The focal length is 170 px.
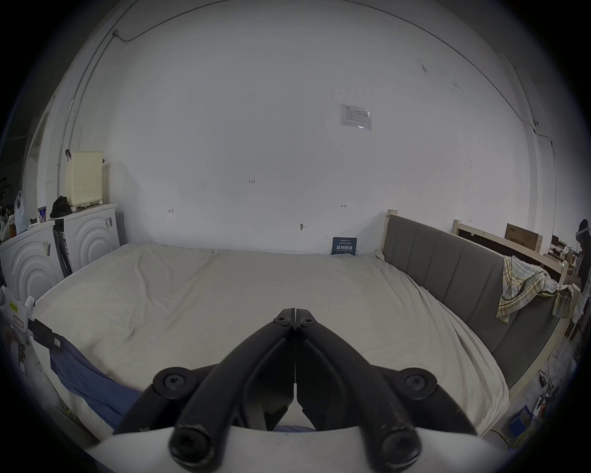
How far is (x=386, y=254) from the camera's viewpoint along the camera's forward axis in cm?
104.7

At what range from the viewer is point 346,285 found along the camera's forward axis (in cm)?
75.5

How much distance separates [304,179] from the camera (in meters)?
1.08

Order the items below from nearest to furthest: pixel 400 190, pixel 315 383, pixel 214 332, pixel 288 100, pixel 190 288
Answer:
pixel 315 383 < pixel 214 332 < pixel 190 288 < pixel 288 100 < pixel 400 190

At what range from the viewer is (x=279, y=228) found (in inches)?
45.48

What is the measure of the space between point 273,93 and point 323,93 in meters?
0.34

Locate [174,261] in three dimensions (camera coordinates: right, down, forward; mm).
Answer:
(-693, 143, 838)

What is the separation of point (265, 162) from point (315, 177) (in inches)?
13.31

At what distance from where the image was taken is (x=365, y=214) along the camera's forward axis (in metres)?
1.15

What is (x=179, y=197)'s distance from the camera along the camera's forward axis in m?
1.07

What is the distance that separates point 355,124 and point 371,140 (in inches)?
6.07

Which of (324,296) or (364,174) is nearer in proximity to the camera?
(324,296)

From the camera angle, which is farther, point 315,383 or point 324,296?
point 324,296

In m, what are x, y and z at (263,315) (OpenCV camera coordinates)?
(-0.110, 0.265, 0.545)

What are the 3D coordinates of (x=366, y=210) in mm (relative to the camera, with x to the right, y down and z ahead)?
(492, -185, 1143)

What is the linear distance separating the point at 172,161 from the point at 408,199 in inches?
70.07

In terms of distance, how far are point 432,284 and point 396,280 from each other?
0.633ft

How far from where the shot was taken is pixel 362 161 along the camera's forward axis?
105.8 centimetres

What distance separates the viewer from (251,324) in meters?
0.50

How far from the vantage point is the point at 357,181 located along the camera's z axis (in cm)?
109.2

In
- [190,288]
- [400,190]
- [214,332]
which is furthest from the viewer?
[400,190]

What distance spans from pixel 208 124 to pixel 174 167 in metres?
0.40

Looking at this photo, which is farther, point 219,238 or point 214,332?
point 219,238
